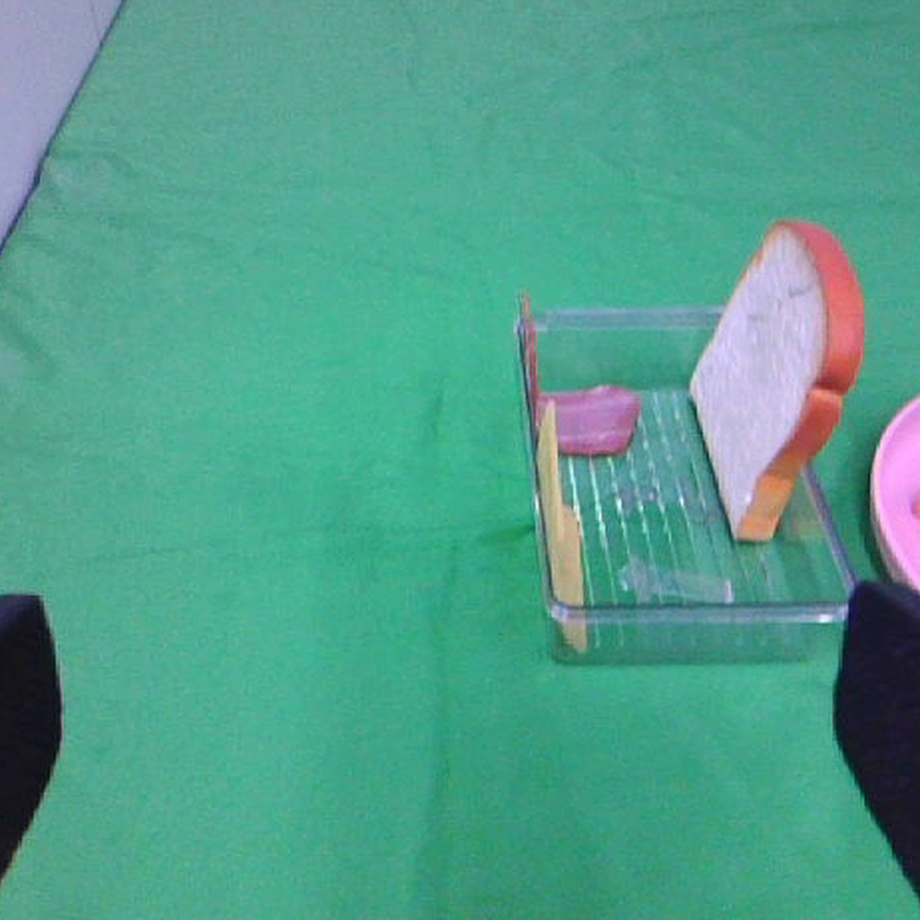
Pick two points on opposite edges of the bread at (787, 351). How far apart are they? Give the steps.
Physical size ~ 13.6 cm
Opposite edges: (719, 488), (839, 248)
Apparent size = sqrt((839 - 719)**2 + (488 - 248)**2) = 268 px
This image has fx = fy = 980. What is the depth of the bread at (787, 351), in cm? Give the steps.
Depth = focal length * physical size / apparent size = 980 * 13.6 / 268 = 49.7 cm
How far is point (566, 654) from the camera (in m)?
0.442
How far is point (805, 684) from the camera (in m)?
0.443
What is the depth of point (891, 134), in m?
0.769
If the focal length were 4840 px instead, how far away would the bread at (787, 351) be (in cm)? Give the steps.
Depth = focal length * physical size / apparent size = 4840 * 13.6 / 268 = 245.6 cm
